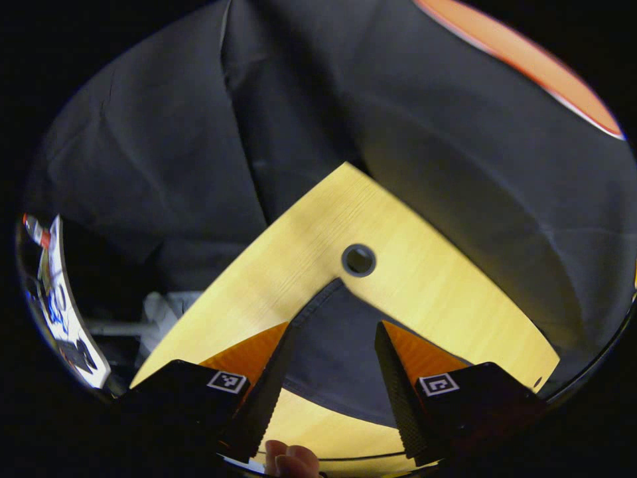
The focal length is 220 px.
Next, the distance between the surface at (520,274) and the wooden table at (443,292). (in cm) My estimate is 14.5 cm.
What's the depth of the wooden table at (443,292) in this frame, in cm? 29.8 cm or so.
What's the distance to the surface at (326,123) from the camera position, in cm? About 31.3 cm from the camera.
Would you say the surface at (386,232) sits under 24 cm away from the camera? Return a boolean. False
how far is it the surface at (386,232) to the surface at (359,282)
(in cm) I get 10.2 cm.
